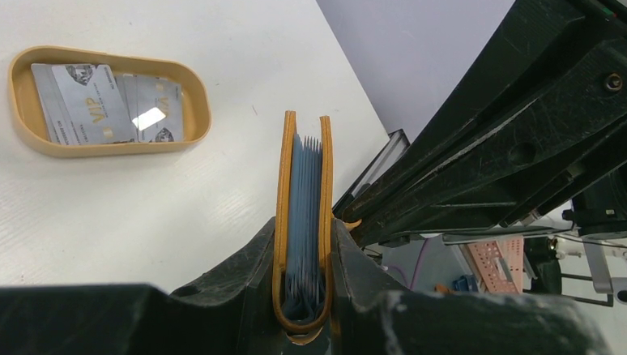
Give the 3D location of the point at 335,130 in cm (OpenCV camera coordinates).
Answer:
(4.3, -8.9, 67.4)

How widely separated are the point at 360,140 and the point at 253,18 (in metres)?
0.30

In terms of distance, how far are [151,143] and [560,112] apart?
1.230 ft

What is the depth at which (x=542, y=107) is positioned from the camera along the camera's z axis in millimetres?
124

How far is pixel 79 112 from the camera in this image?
0.36m

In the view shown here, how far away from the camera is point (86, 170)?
373 mm

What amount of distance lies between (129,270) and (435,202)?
1.157 feet

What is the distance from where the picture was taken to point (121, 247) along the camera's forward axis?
380mm

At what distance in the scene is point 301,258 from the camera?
10.5cm

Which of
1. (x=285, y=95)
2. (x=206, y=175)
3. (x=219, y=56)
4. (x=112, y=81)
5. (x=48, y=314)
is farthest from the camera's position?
(x=285, y=95)

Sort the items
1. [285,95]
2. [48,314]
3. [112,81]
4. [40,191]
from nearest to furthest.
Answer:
1. [48,314]
2. [40,191]
3. [112,81]
4. [285,95]

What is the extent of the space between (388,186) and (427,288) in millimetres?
704

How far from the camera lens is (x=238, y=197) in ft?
1.62

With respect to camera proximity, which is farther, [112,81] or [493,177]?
[112,81]

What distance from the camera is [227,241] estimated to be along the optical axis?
0.47m

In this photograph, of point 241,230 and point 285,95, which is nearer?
point 241,230

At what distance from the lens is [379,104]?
82.6 centimetres

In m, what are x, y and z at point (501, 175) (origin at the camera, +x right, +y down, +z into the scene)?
(0.073, -0.001, 0.135)

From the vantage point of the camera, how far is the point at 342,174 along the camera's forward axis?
0.66 metres

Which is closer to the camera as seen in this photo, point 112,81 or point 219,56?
point 112,81

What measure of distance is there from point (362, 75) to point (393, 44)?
10.0 centimetres

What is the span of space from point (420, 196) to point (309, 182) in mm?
54

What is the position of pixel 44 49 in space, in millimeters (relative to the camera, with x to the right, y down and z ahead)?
(-257, -122, 341)
